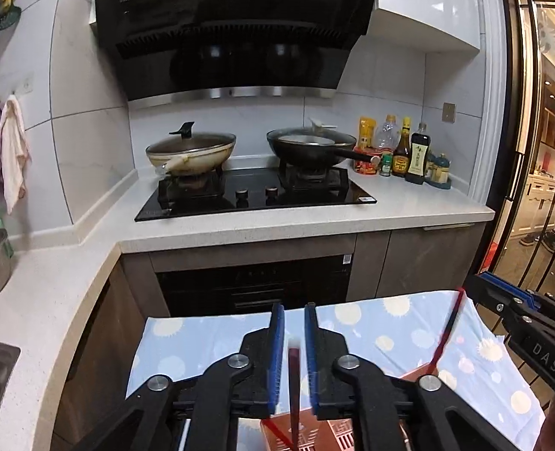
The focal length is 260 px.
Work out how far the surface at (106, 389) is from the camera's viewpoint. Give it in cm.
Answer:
~41.3 cm
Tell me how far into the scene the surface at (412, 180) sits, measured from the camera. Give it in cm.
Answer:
~104.1 cm
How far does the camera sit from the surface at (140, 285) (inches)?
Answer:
~27.5 in
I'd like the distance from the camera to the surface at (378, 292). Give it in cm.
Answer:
~88.3 cm
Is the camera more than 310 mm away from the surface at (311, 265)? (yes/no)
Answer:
yes
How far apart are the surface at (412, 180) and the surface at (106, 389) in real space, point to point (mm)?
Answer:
~1291 mm
